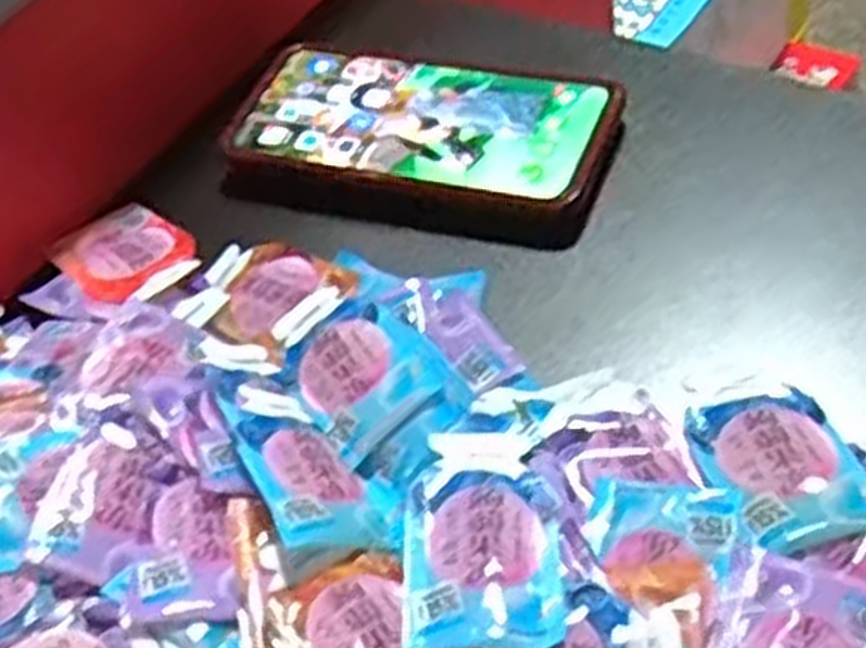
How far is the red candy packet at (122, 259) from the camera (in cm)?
49.7
